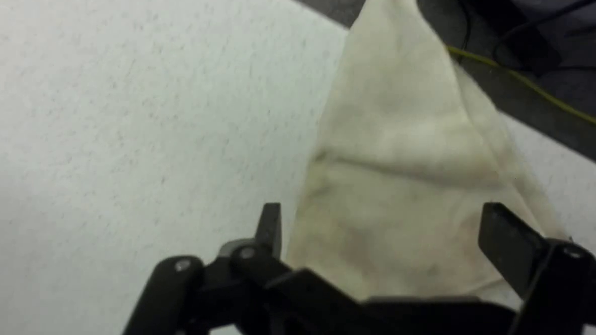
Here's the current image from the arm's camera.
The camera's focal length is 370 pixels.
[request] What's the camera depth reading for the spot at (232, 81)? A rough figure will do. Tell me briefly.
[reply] The spot at (232, 81) sits about 29 cm away.
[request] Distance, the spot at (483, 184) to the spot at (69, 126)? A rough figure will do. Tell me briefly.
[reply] ~34 cm
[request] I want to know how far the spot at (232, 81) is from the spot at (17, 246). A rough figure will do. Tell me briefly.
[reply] Straight line: 28 cm.
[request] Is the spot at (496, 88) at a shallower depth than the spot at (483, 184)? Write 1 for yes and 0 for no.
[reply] 0
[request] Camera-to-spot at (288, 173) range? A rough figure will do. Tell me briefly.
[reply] I'd estimate 30 cm.
